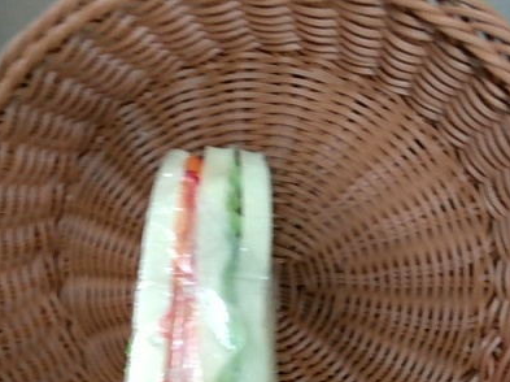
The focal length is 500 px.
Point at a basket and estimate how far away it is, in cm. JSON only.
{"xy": [453, 222], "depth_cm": 23.0}
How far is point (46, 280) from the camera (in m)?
0.269
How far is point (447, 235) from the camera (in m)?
0.231
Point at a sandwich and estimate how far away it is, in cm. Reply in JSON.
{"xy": [200, 351], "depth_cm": 17.6}
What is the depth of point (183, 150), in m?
0.242
